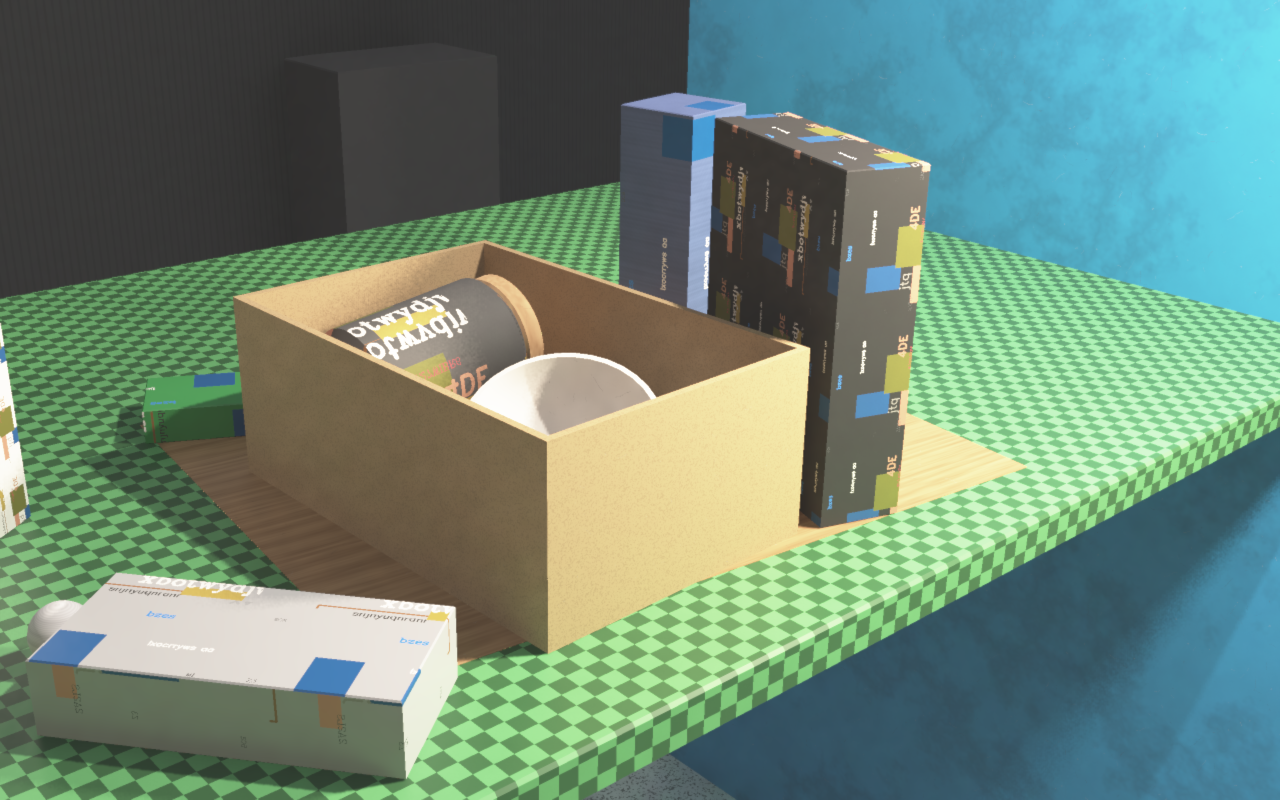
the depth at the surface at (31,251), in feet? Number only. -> 11.0
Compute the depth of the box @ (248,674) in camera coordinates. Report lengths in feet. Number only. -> 2.1
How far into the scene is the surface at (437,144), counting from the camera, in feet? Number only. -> 12.6
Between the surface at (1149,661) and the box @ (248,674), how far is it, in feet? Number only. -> 3.5
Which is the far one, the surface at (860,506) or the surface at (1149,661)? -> surface at (1149,661)
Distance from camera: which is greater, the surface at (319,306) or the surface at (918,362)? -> surface at (918,362)
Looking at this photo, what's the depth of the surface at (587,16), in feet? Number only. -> 15.3
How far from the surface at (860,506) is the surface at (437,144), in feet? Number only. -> 10.3
